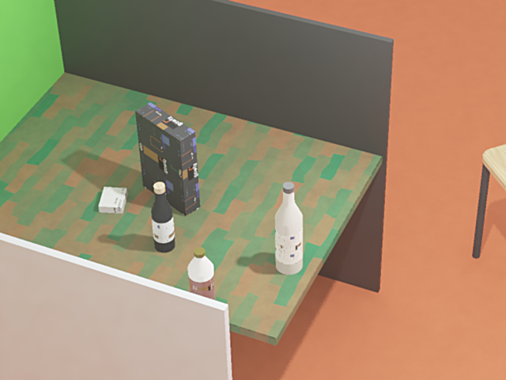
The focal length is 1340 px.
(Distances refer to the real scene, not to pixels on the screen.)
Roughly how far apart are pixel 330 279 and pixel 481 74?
133.6 centimetres

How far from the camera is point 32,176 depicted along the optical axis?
13.540ft

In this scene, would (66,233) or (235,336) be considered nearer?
(66,233)

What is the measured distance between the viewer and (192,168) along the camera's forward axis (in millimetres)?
3882

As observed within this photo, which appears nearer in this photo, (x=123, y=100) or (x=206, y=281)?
(x=206, y=281)

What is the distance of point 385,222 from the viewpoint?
15.795 feet

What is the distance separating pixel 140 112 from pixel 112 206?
0.995ft

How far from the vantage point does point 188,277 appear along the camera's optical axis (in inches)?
142.72

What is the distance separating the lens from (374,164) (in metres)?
4.129

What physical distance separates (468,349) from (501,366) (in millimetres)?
123

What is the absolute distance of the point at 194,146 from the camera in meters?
3.840

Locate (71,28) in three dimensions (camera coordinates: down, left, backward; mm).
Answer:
(-526, 593, -4381)

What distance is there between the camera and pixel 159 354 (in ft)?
10.932

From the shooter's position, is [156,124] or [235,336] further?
[235,336]

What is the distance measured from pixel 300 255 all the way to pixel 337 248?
0.757 metres

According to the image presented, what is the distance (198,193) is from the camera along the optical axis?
396.3cm

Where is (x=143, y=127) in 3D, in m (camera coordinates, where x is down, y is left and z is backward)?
(-0.180, 0.318, -3.897)

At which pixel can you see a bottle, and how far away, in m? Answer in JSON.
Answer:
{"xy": [201, 275], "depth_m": 3.582}
